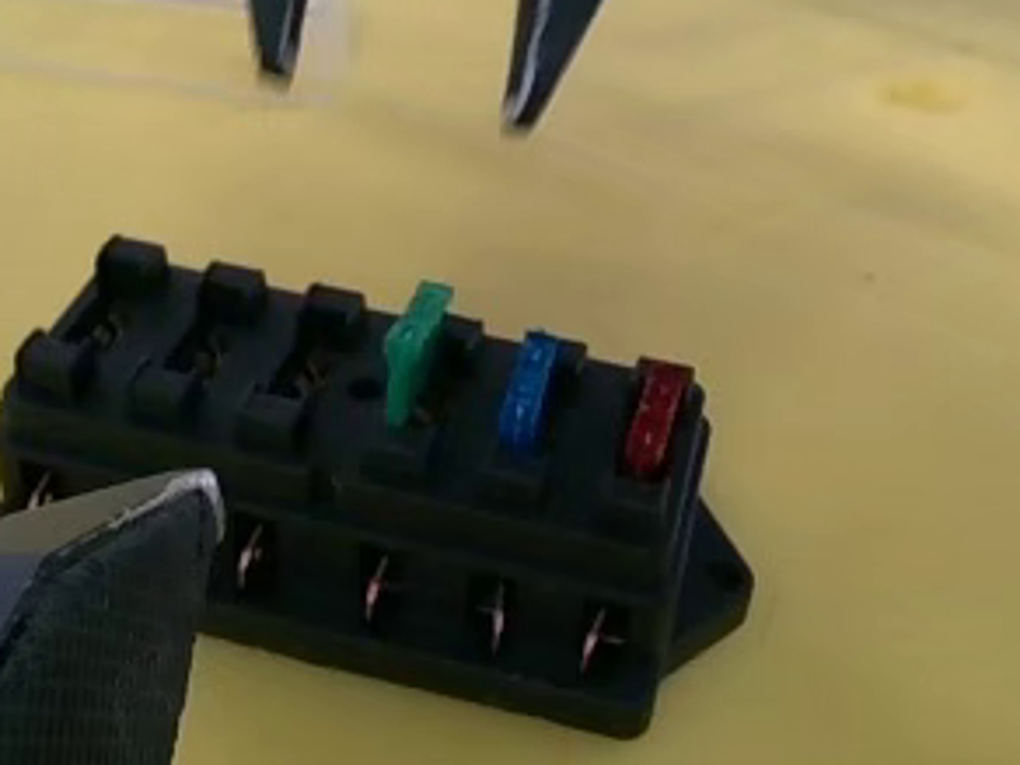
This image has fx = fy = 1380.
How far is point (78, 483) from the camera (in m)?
0.184
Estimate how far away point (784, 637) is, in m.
0.196
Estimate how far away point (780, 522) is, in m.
0.214
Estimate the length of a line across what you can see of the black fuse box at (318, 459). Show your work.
True size ≈ 10.5 cm
Opposite edges: (7, 382), (745, 566)
Apparent size = sqrt((745 - 7)^2 + (566 - 382)^2) = 761 px
